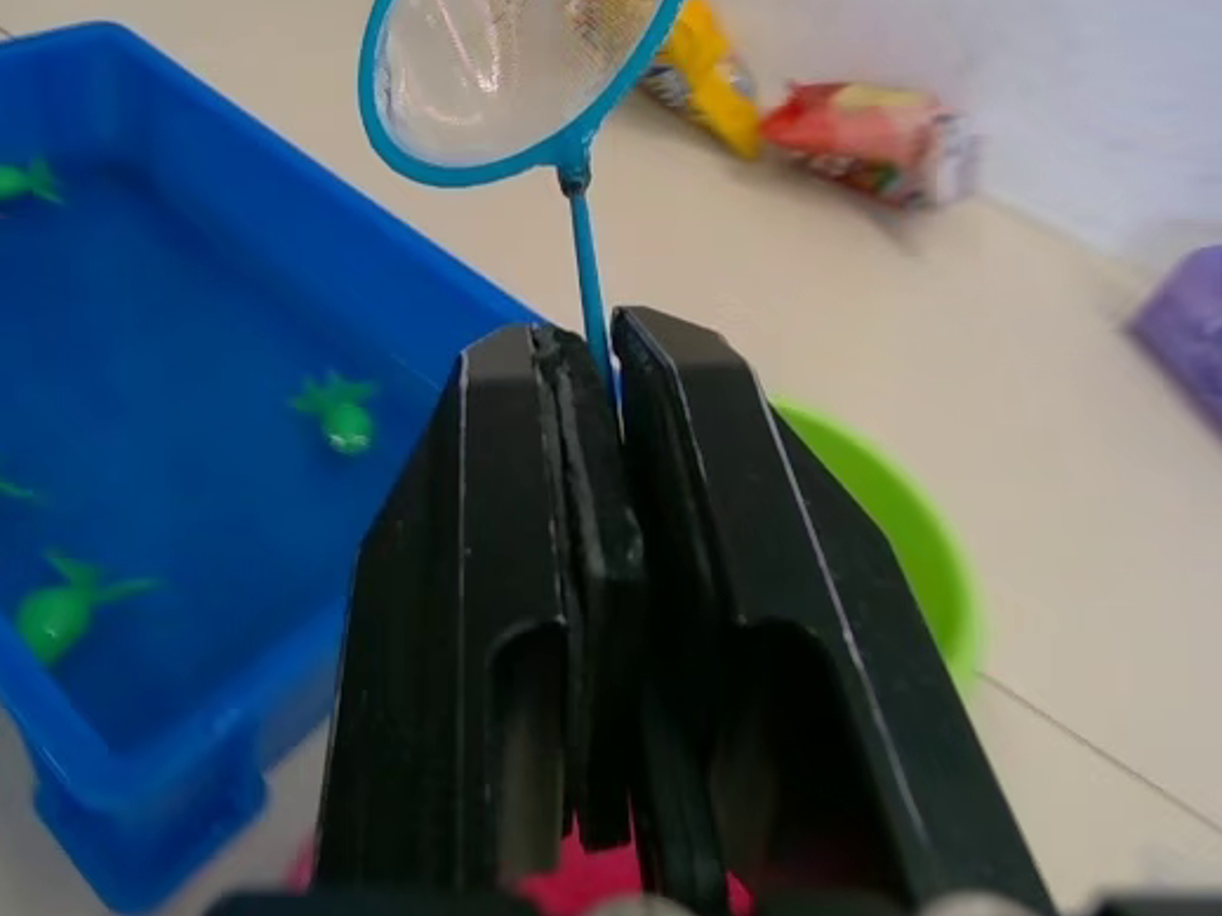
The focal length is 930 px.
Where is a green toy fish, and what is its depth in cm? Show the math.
Location: (347, 422)
Opposite edges: (297, 411), (370, 414)
Size in pixels = √((370 - 297)² + (414 - 411)²) = 73 px
Physical size ≈ 2.8 cm
Distance = focal length · physical size / size in pixels = 930 · 2.8 / 73 = 35.7 cm
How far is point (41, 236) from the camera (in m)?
0.387
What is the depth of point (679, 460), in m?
0.067
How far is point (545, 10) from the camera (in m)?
0.169
